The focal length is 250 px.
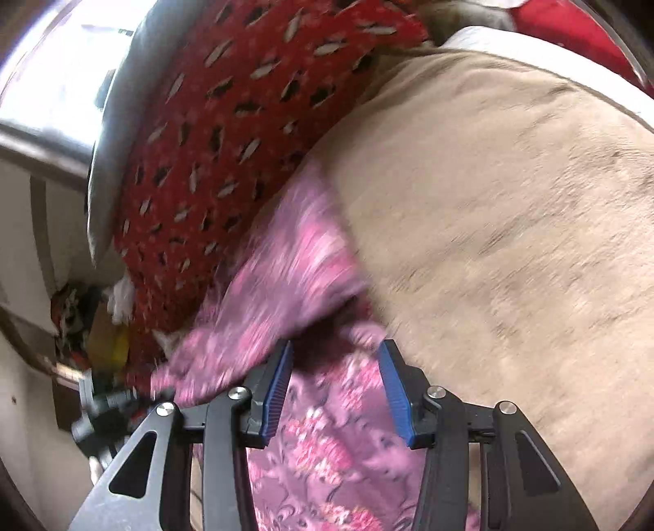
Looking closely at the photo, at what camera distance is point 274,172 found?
375mm

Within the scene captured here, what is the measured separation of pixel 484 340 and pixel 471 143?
0.378 feet

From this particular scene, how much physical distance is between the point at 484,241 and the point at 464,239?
0.011 metres

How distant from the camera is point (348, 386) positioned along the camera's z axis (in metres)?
0.144

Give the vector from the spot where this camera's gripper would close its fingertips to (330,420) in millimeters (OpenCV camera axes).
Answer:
(-2, 54, 14)

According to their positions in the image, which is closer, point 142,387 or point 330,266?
point 330,266

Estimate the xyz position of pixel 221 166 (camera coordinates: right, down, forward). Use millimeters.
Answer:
(-175, -179, 346)

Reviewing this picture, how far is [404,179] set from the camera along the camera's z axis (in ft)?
0.527

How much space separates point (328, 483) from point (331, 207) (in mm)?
214

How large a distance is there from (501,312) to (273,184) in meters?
0.385

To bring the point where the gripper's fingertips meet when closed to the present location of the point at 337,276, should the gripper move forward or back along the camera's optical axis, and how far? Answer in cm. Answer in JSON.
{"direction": "forward", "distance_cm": 2.7}

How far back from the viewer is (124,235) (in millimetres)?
394

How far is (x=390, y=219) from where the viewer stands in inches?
6.34

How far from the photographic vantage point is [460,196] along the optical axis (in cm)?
12.3

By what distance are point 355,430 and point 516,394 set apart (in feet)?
0.299

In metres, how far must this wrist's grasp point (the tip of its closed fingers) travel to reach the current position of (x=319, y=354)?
0.042

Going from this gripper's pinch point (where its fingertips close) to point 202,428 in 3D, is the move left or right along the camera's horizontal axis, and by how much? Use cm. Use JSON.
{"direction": "left", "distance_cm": 4.2}

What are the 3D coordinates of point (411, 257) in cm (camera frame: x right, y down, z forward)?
(4.6, -1.2, 14.1)

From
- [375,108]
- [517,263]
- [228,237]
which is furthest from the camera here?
[228,237]

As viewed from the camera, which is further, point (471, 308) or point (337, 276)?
point (337, 276)

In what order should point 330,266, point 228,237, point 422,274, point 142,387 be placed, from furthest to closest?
point 142,387, point 228,237, point 330,266, point 422,274

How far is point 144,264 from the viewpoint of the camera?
0.464m

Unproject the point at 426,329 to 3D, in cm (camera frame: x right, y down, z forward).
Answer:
(4.9, 2.6, 12.2)

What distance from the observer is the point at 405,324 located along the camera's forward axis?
13.2 centimetres

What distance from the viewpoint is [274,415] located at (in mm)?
77

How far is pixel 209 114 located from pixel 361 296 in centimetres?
33.7

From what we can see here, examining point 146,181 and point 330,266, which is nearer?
point 330,266
